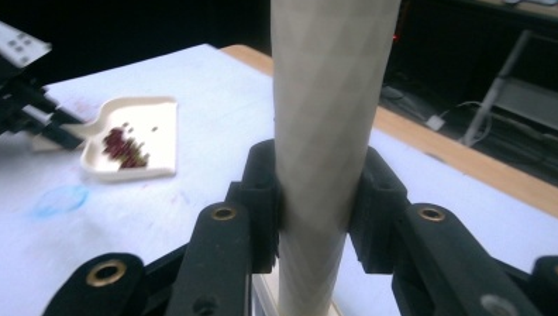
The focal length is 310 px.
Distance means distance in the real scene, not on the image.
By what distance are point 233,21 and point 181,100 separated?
1.15 m

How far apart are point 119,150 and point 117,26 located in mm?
912

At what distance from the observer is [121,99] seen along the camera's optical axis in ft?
1.55

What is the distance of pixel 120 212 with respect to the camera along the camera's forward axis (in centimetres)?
32.9

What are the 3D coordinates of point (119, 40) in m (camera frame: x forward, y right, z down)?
(1.122, -0.583, -0.430)

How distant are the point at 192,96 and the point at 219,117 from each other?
82 mm

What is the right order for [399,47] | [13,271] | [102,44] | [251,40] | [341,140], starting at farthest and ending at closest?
1. [399,47]
2. [251,40]
3. [102,44]
4. [13,271]
5. [341,140]

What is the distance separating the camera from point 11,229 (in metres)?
0.31

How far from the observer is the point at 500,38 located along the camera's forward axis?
1.32 metres

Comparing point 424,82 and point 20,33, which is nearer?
point 20,33

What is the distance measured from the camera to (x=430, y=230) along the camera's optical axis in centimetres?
6.4

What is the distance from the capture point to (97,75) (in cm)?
56.6

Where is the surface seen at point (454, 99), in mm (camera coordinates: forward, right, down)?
(1613, 942, -314)

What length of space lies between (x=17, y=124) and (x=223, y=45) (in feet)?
4.23

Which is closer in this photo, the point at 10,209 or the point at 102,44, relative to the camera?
the point at 10,209

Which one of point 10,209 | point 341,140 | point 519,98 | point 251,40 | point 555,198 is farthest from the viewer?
point 251,40

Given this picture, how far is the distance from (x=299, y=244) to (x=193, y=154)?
0.34 metres

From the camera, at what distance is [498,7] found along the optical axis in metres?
0.87

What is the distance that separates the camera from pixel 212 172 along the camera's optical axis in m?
0.38

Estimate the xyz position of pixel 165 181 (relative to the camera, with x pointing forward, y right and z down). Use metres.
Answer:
(0.367, -0.135, 0.028)

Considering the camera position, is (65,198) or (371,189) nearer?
(371,189)

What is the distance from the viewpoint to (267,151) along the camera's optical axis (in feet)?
0.32

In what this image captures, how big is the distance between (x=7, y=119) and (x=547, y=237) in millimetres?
590
